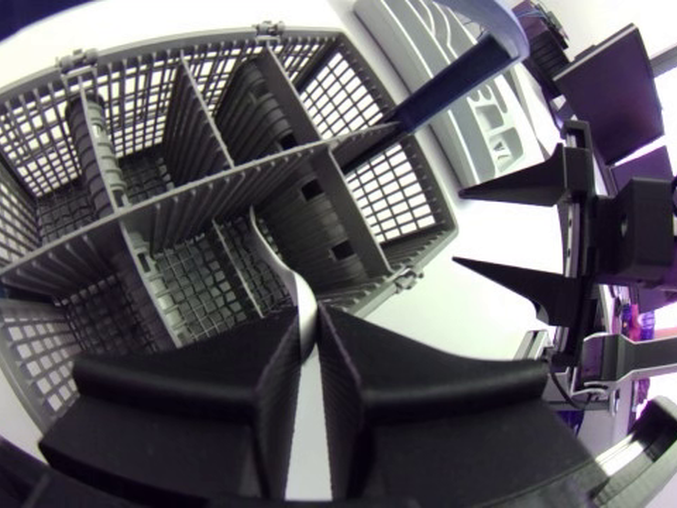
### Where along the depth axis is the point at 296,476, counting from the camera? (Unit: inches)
8.4 inches.

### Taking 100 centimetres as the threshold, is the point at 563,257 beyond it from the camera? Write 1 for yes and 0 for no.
0

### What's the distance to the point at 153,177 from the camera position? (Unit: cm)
19.1 centimetres.

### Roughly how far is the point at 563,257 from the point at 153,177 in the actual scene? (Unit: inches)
32.5 inches.

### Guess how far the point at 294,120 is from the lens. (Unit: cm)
15.6 centimetres.

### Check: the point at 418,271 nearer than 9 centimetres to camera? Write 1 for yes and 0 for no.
0

